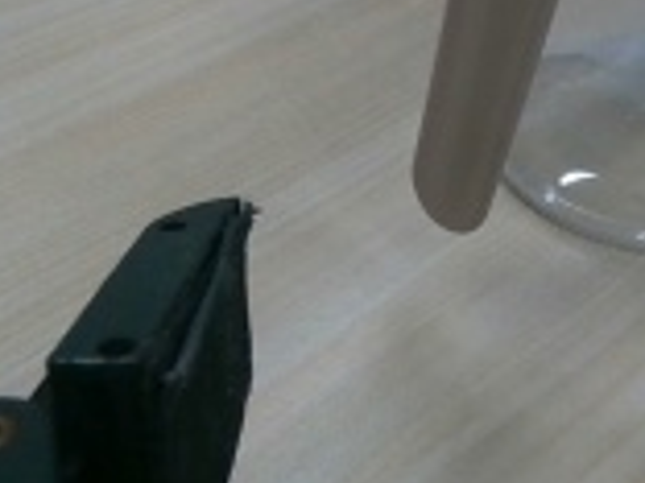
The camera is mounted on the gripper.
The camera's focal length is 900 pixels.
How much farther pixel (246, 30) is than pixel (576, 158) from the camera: 54 millimetres.
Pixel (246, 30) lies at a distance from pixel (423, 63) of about 47 millimetres.
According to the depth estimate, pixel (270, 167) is 203 millimetres from the camera.
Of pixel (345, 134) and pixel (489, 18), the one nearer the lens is pixel (489, 18).
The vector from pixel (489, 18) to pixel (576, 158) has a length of 57 millimetres.
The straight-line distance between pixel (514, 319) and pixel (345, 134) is 61 millimetres.
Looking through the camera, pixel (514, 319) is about 178 millimetres away.
